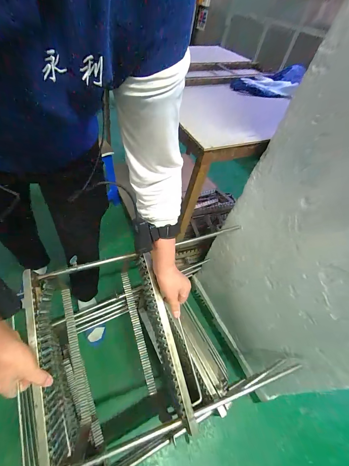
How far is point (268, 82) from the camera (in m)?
0.790
